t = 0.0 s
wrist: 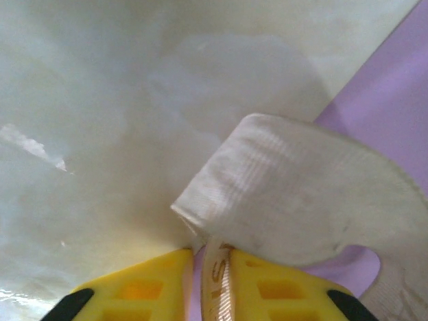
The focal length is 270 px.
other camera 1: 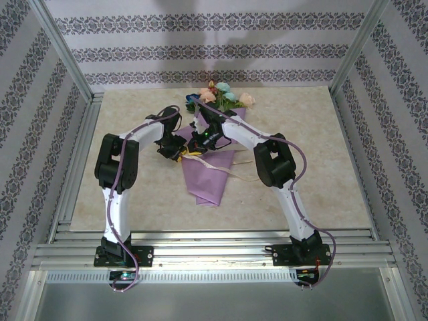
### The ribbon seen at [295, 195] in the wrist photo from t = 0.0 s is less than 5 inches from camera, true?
Yep.

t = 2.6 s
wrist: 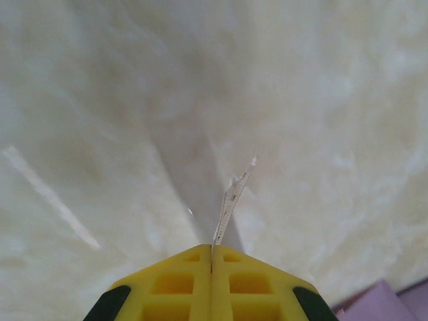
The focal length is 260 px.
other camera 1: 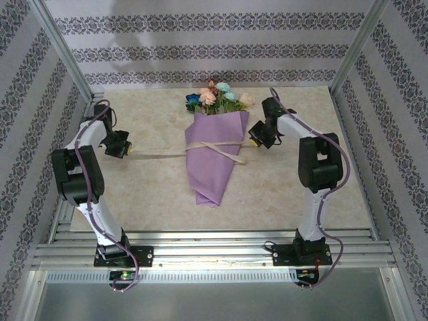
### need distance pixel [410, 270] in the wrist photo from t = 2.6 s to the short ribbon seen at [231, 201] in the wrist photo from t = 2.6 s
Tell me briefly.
Approximately 9.7 inches.

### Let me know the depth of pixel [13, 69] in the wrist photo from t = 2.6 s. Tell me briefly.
3.7 inches or so.

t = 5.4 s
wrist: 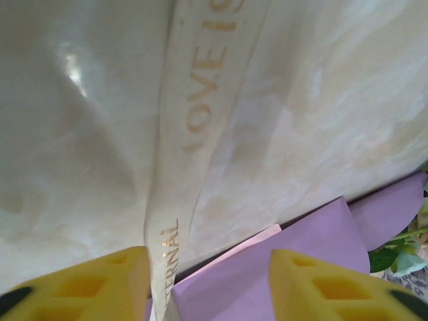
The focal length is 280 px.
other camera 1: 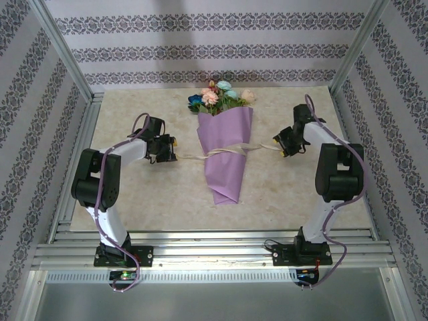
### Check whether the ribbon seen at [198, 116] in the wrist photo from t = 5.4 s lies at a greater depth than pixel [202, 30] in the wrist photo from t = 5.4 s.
Yep.

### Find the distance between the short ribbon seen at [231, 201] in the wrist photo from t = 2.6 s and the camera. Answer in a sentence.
The depth is 5.8 inches.

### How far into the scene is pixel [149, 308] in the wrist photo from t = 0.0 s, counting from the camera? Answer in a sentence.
That's 2.3 inches.

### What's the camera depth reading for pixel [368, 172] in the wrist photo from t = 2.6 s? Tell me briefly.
6.7 inches, roughly.

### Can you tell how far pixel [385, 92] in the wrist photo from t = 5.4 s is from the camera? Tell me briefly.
Close to 4.8 inches.

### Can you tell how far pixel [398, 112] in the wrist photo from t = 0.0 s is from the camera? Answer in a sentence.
It's roughly 2.8 inches from the lens.

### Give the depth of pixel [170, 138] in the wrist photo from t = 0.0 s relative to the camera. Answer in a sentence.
The camera is 2.5 inches from pixel [170, 138] in the wrist photo from t = 0.0 s.

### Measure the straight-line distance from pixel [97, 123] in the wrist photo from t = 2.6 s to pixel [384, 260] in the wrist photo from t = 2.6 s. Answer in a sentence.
They're about 10.7 inches apart.

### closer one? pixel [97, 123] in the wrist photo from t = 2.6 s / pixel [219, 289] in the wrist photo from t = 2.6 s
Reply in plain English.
Should be pixel [219, 289] in the wrist photo from t = 2.6 s.

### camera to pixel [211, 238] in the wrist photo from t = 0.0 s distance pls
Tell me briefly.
Roughly 3.2 inches from the viewpoint.

